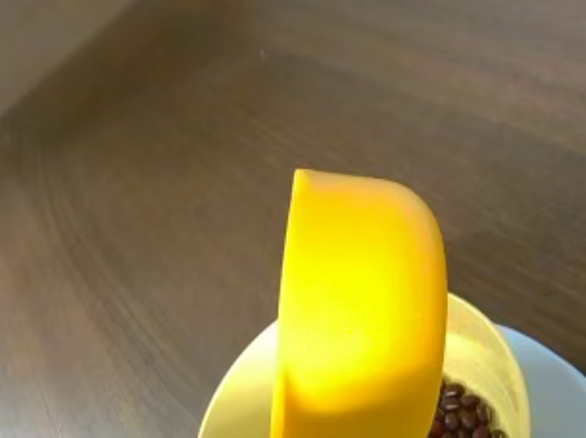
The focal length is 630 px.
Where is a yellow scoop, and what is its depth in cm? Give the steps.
Location: (364, 283)
Edge pixels: (280, 322), (444, 334)
Size in pixels = √((444 − 280)² + (334 − 322)²) = 164 px
True size ≈ 2.9 cm
Distance from the camera = focal length × true size / size in pixels = 630 × 2.9 / 164 = 11.1 cm
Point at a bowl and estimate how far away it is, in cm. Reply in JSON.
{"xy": [479, 364], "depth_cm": 22.1}
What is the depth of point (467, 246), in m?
0.338
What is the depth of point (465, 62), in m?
0.438
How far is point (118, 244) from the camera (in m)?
0.507
